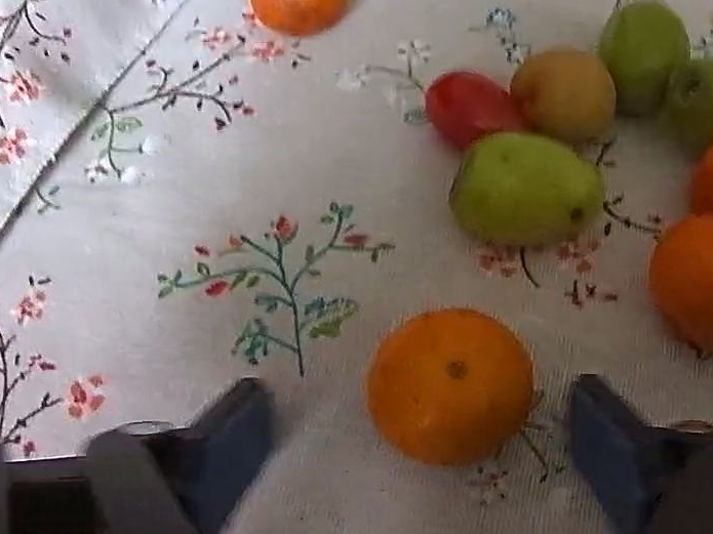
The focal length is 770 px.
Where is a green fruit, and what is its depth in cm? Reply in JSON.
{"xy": [522, 188], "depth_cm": 17.6}
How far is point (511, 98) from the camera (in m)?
0.204
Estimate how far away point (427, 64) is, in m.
0.230
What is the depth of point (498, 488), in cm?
15.7
